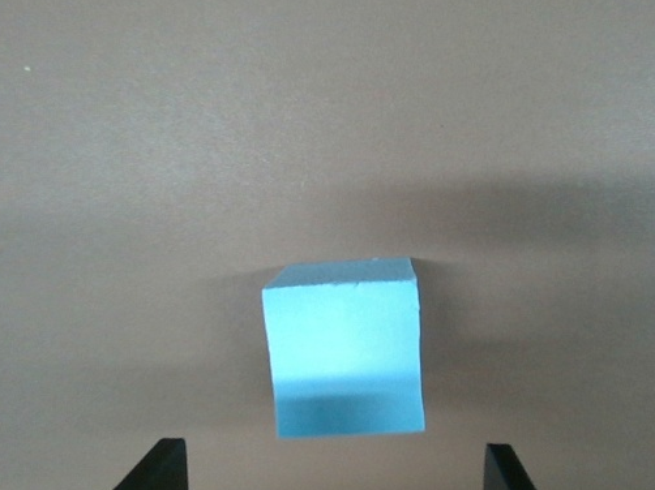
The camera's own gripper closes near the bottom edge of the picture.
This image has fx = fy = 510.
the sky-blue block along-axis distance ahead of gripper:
2.9 cm
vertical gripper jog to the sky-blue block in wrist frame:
up: 4.6 cm
